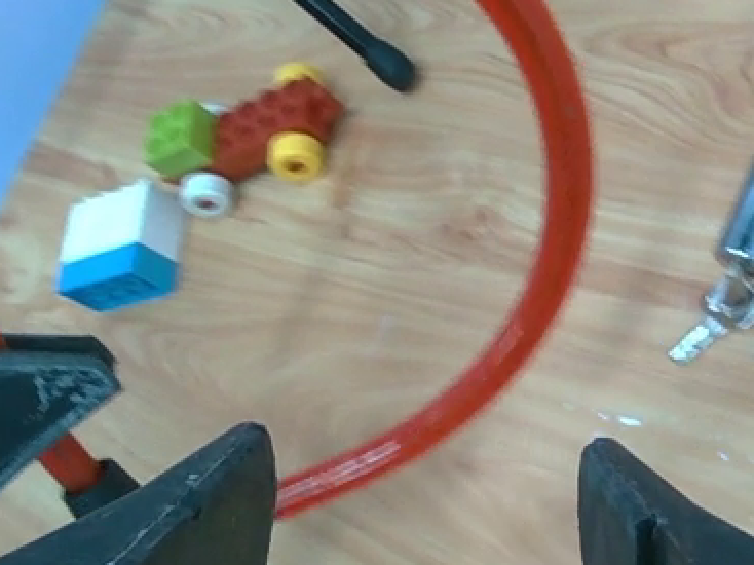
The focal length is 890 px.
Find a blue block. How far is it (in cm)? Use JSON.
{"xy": [130, 274], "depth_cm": 48.2}
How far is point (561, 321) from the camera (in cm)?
36.6
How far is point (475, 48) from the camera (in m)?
0.446
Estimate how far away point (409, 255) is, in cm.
42.0
